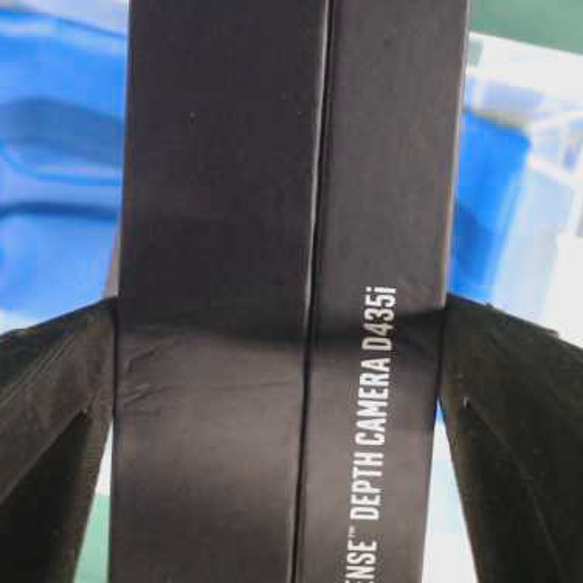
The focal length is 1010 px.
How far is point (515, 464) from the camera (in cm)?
12.0
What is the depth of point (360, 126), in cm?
14.0
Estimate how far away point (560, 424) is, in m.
0.101
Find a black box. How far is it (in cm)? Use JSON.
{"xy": [296, 24], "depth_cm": 13.8}
